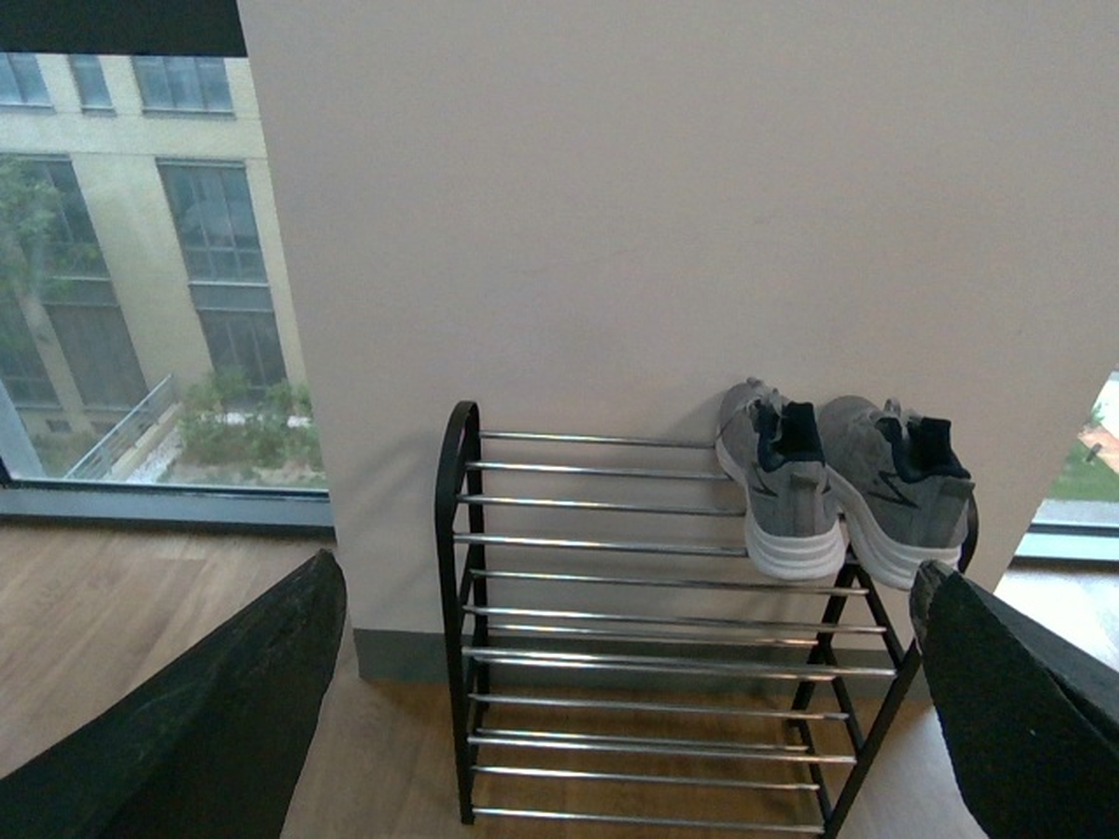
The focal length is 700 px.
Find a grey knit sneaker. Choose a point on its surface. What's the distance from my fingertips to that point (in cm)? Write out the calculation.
Where the fingertips would meet: at (620, 574), depth ≈ 10.2 cm
Grey knit sneaker: at (766, 441), depth ≈ 61.5 cm
Forward = object depth - fingertip depth = 61.5 - 10.2 = 51.3 cm
Right of the fingertips ≈ 17.4 cm
Down from the fingertips ≈ -0.9 cm
Distance = √(forward² + right² + down²) = √(51.3² + 17.4² + (-0.9)²) = 54.2 cm
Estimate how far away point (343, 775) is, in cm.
89.7
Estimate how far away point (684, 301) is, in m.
0.69
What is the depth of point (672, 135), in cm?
61.3
